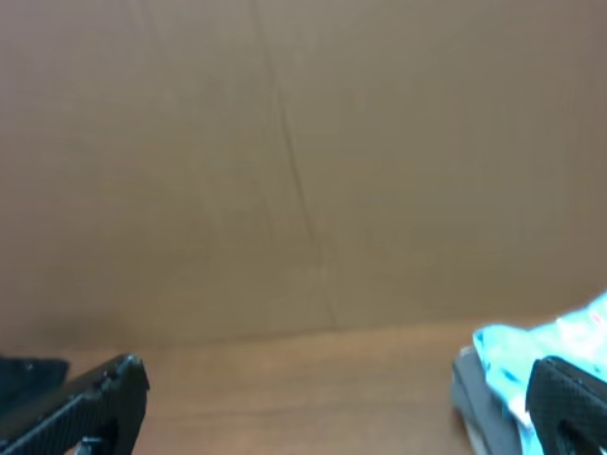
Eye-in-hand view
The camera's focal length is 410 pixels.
The spot at pixel (582, 316) has a depth from the camera of 19 inches.
The image puts the spot at pixel (421, 330) at a depth of 27 inches.
The spot at pixel (601, 105) has a depth from the camera of 19 inches.
Straight-line distance, the spot at pixel (319, 188) to the spot at pixel (601, 105): 15 inches.
